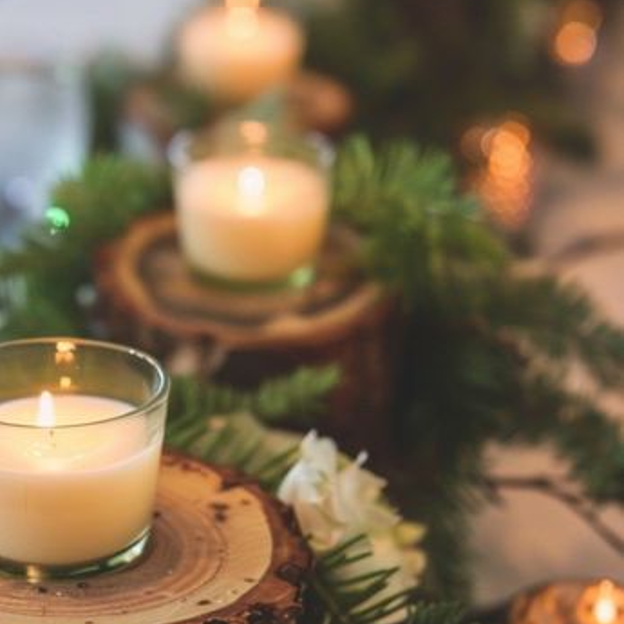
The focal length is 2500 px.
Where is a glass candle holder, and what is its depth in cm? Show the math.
Location: (55, 453)
Edges: (51, 339), (58, 576)
Size in pixels = sqrt((58 - 51)^2 + (576 - 339)^2) = 237 px
Physical size ≈ 6.6 cm
Depth = focal length * physical size / size in pixels = 2500 * 6.6 / 237 = 69.6 cm
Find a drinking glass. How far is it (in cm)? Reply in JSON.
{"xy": [0, 138], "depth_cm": 113.5}
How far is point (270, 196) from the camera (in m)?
0.94
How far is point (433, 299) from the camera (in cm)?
96.8
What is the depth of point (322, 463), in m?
0.76
